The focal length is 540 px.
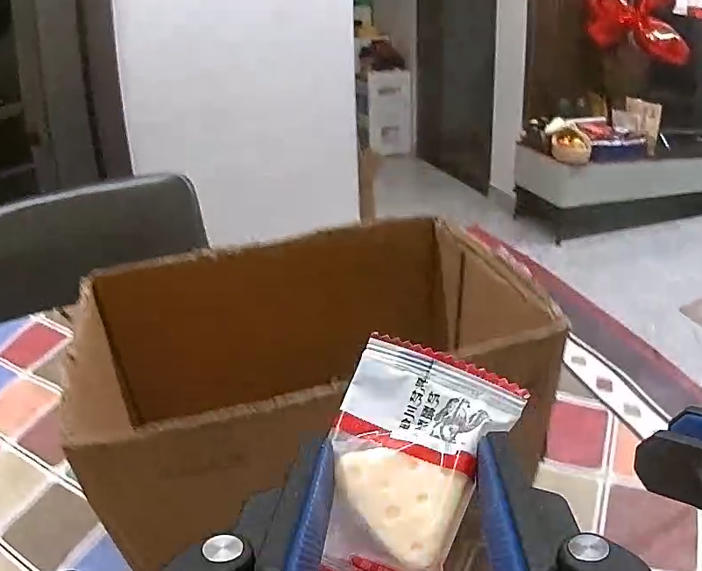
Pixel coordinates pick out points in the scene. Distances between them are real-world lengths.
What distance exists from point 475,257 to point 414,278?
5.9 centimetres

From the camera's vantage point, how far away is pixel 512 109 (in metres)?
2.49

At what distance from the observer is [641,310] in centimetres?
180.9

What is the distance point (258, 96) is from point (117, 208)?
2.415 ft

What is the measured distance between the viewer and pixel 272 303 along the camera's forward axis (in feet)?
1.13

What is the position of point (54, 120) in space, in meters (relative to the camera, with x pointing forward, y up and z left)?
(1.312, 0.468, 0.845)

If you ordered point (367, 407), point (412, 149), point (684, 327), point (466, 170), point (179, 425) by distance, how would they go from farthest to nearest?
point (412, 149), point (466, 170), point (684, 327), point (179, 425), point (367, 407)

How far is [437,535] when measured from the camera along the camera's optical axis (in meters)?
0.11

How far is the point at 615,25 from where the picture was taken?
2.14 meters

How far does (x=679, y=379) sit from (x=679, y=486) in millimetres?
345

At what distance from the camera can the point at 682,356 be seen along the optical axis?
1.55 metres

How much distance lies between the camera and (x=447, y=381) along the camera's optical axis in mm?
129

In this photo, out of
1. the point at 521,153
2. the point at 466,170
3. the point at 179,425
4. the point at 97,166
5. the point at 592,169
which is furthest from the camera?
the point at 466,170

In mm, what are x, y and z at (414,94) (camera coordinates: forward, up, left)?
(3491, 1303, -415)

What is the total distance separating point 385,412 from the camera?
5.01 inches

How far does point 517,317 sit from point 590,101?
256.8cm

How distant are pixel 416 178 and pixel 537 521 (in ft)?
10.58

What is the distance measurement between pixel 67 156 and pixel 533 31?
2012mm

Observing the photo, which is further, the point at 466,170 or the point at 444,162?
the point at 444,162

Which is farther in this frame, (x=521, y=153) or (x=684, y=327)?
(x=521, y=153)

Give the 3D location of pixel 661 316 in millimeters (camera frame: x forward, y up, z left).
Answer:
(1762, -105, -1146)

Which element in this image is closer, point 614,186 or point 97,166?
point 97,166

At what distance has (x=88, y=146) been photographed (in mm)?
1281
